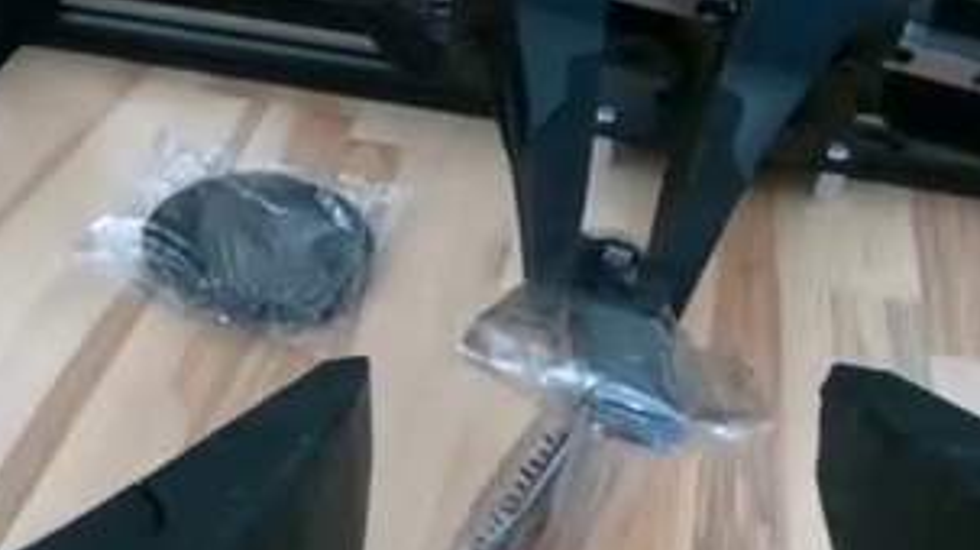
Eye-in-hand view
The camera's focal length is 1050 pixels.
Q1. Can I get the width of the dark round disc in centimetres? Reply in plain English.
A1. Roughly 9.8 cm.

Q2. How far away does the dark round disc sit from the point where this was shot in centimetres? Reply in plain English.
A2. 42.9 cm from the camera.

